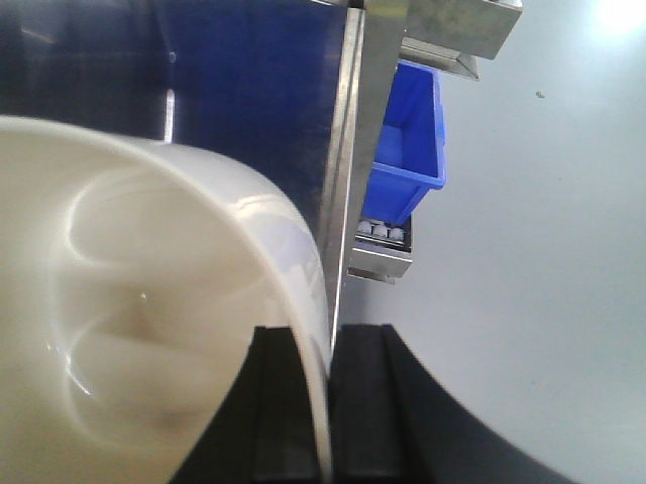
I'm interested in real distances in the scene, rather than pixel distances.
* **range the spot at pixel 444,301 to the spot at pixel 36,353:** 118.4 cm
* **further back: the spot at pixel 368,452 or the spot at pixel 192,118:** the spot at pixel 192,118
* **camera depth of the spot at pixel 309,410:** 8.4 cm
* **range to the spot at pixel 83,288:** 16.6 cm
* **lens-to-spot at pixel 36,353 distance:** 16.1 cm
